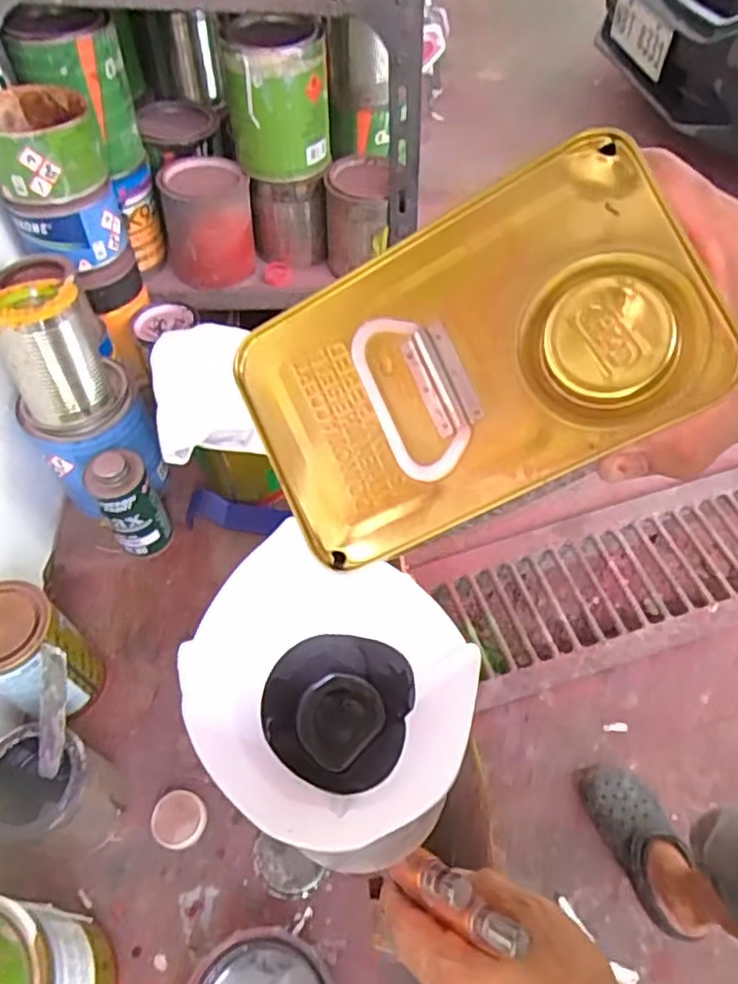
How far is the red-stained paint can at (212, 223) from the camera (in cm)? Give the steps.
Endpoints: (205, 157), (205, 289)
True size ≈ 15.6 cm
Size in the image = 289 - 157 = 132 px
Focal length ≈ 660 px
Distance = focal length · true size / size in the image = 660 · 15.6 / 132 = 78.0 cm
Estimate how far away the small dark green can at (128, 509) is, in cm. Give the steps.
Endpoints: (102, 452), (158, 553)
True size ≈ 10.9 cm
Size in the image = √((158 - 102)² + (553 - 452)²) = 115 px
Distance = focal length · true size / size in the image = 660 · 10.9 / 115 = 62.6 cm
